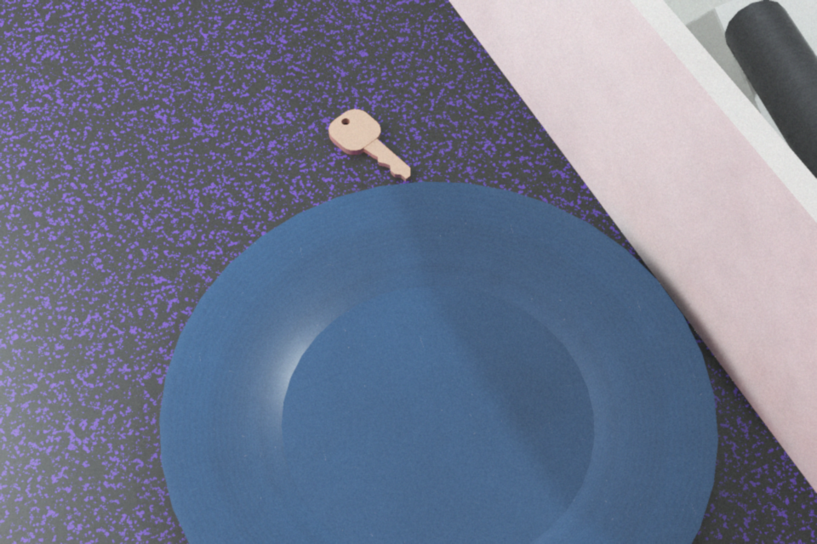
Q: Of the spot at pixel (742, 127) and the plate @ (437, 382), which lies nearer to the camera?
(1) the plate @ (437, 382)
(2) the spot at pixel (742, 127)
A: (2)
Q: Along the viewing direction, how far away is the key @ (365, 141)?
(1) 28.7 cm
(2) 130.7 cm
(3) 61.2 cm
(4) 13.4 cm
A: (3)
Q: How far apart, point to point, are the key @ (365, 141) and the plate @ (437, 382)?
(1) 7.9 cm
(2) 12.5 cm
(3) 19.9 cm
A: (2)
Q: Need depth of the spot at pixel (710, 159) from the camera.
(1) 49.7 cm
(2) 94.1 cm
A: (1)
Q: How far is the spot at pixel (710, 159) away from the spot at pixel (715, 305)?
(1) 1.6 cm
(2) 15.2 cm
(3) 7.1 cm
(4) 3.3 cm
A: (3)
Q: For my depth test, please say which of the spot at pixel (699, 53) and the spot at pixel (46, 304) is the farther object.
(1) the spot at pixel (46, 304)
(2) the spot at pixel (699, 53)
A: (1)
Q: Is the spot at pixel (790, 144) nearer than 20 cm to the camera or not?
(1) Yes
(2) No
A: (2)
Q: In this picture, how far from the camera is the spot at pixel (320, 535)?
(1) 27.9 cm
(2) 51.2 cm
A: (2)
